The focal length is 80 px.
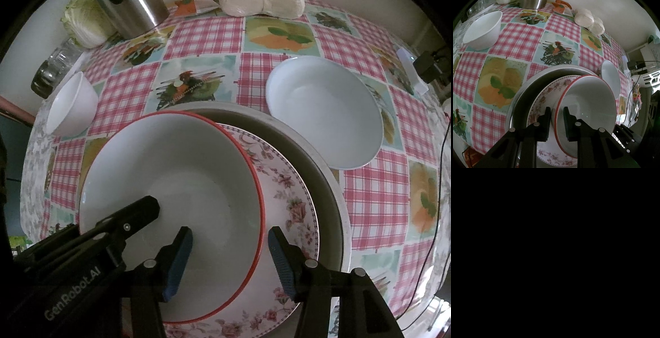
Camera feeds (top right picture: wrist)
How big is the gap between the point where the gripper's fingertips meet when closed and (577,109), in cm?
4.2

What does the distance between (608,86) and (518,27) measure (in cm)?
27.2

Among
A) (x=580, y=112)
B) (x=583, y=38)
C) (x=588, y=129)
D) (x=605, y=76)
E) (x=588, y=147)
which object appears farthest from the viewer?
(x=583, y=38)

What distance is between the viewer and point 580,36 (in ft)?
0.777

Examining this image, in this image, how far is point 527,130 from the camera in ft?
0.227

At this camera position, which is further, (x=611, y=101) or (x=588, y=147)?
(x=611, y=101)

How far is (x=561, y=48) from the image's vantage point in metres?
0.199

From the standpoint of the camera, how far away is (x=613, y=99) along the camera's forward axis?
112 millimetres

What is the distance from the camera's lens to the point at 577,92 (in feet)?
0.440

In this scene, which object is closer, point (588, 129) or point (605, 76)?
point (588, 129)

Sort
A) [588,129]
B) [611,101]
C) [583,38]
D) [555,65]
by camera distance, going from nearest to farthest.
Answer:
[588,129], [611,101], [555,65], [583,38]

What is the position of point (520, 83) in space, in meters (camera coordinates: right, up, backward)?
(-0.073, 0.011, -0.152)

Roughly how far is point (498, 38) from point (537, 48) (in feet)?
0.391

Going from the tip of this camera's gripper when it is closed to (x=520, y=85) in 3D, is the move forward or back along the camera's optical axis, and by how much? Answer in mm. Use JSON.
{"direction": "forward", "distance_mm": 21}

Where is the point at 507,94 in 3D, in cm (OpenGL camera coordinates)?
(-10.0, -1.1, -13.9)

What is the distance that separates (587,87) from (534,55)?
13.7 cm

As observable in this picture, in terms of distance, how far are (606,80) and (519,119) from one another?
252 millimetres

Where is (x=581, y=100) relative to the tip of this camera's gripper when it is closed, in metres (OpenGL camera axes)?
(0.047, 0.012, -0.013)

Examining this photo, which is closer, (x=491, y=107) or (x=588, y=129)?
(x=588, y=129)

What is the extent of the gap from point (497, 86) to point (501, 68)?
0.131 feet

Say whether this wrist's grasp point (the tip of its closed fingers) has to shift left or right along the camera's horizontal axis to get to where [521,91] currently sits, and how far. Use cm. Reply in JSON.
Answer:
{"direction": "left", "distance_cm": 4.6}

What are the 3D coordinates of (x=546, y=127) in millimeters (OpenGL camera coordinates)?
(-10, -41, -77)

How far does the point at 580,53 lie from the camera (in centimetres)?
21.9

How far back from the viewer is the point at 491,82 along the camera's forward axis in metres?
0.128

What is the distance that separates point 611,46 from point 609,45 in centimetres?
3.2

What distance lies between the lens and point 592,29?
9.76 inches

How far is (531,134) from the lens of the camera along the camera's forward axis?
64 millimetres
